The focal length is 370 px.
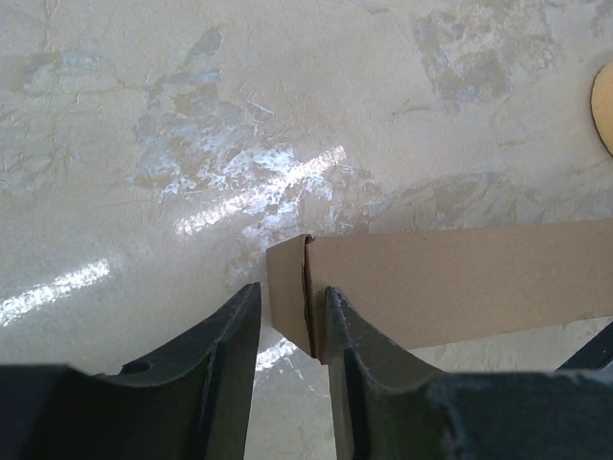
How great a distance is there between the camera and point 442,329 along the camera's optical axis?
0.535ft

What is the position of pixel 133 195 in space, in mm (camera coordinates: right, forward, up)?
(-107, 222, 23)

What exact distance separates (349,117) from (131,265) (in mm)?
173

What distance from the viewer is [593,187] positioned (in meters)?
0.322

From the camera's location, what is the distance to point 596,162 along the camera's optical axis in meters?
0.326

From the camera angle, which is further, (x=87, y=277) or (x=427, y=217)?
(x=427, y=217)

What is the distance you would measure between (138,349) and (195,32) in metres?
0.201

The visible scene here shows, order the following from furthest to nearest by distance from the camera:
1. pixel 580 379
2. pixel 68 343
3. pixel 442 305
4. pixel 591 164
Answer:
pixel 591 164, pixel 68 343, pixel 442 305, pixel 580 379

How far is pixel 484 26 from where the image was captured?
0.306 metres

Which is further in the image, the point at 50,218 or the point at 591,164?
the point at 591,164

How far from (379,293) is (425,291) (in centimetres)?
2.2

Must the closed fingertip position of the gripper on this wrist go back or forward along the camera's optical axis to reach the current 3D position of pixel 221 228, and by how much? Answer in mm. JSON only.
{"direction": "forward", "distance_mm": 85}

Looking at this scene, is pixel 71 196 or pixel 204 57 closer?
pixel 71 196

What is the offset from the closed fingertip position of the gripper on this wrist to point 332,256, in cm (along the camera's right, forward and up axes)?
(1.7, 0.8, 1.5)

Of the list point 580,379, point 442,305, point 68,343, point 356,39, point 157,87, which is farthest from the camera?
point 356,39

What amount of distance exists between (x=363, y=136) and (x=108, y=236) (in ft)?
0.583

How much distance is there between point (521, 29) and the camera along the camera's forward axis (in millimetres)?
317

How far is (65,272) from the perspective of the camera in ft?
0.682

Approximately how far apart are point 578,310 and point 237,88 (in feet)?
0.766

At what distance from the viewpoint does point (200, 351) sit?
0.266 ft

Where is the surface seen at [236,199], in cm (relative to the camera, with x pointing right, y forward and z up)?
(-4.9, 23.8, 2.1)

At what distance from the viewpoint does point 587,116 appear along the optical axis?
0.328 meters

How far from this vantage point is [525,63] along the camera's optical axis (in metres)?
0.314

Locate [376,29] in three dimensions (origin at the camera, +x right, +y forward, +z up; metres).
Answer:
(0.048, 0.278, 0.153)

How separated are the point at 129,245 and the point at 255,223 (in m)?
0.075

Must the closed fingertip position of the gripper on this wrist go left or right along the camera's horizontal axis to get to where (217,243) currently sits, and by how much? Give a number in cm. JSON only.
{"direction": "left", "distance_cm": 5.1}

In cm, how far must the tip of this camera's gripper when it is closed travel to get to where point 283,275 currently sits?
4.2
